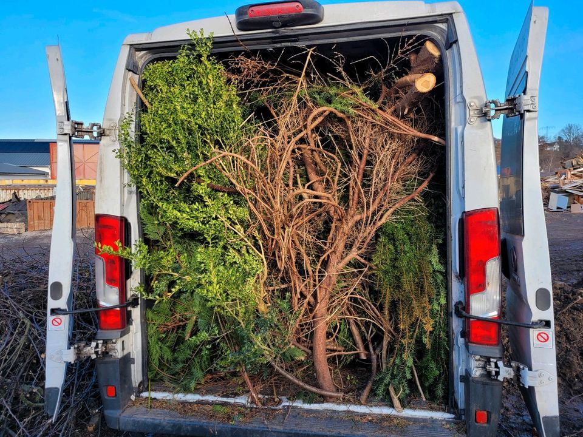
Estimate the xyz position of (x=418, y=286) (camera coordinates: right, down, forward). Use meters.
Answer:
(0.82, 0.44, 2.62)

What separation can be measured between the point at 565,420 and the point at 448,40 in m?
2.88

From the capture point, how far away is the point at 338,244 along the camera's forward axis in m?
2.82

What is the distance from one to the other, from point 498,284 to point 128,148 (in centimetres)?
229

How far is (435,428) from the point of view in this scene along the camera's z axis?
221cm

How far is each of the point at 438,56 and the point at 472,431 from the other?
7.10ft

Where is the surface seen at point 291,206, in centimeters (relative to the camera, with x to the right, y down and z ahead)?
(0, -8, 277)

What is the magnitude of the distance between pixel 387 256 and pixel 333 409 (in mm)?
1063

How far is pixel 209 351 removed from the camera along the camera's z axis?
116 inches

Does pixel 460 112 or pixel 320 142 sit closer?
pixel 460 112

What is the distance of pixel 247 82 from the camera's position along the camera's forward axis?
10.5ft

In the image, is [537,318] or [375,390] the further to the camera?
[375,390]

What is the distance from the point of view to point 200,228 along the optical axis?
8.50 ft

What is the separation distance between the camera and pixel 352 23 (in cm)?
237

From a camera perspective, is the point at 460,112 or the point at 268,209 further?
the point at 268,209

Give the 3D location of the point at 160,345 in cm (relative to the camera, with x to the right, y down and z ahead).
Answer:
(-92, 90, 285)

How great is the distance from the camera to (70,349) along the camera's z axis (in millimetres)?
2398

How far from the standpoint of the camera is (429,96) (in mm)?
2877

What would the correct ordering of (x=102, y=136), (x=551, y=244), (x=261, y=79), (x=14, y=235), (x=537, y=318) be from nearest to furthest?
(x=537, y=318)
(x=102, y=136)
(x=261, y=79)
(x=551, y=244)
(x=14, y=235)

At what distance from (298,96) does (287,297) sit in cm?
150

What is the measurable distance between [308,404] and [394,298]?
88 cm

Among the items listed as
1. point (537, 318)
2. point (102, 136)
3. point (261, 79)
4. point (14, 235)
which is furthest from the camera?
point (14, 235)

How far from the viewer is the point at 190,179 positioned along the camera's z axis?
265cm
